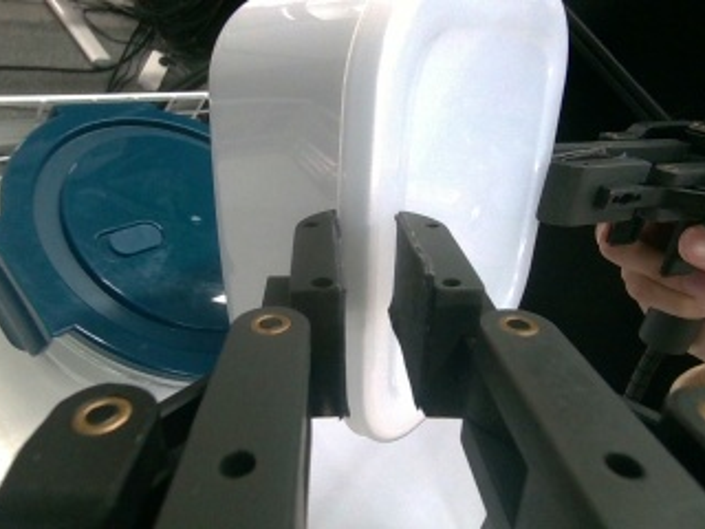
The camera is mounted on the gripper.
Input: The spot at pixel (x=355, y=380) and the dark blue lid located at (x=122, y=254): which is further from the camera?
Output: the dark blue lid located at (x=122, y=254)
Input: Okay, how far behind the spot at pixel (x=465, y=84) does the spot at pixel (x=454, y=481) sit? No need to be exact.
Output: 443 millimetres
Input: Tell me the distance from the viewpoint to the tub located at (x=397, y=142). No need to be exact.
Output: 113 millimetres
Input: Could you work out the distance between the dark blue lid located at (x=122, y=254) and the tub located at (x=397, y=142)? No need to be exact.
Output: 125 millimetres
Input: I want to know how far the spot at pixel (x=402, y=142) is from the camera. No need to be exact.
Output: 114 millimetres
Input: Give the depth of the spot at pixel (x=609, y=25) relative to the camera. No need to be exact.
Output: 1185 millimetres
